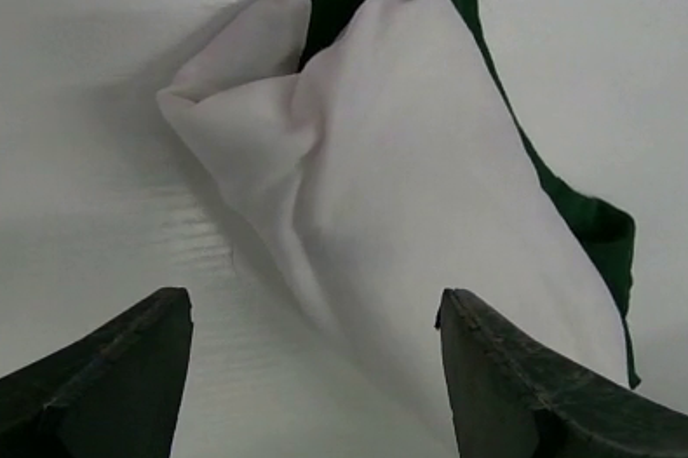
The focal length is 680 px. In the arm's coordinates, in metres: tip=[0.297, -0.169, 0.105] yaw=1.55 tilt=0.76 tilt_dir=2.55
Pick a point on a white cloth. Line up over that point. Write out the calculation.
White cloth: at (377, 164)
Going straight down, the gripper lands at: (195, 208)
Error right in the image: about 0.046 m
Error up in the image: about 0.018 m
Image right, in the arm's axes = (cos(yaw), sin(yaw)) = (cos(1.55), sin(1.55)) = (0.021, 1.000)
Image up, in the arm's axes = (-sin(yaw), cos(yaw)) = (-1.000, 0.021)
Move = error right * image right + error up * image up = 0.046 * (0.021, 1.000) + 0.018 * (-1.000, 0.021) = (-0.017, 0.046) m
New position = tip + move = (0.297, -0.169) + (-0.017, 0.046) = (0.280, -0.123) m
Length of the move = sqrt((-0.017)^2 + 0.046^2) = 0.049 m
Lined up before the move (within 0.02 m)? 0.049 >= 0.02, so no
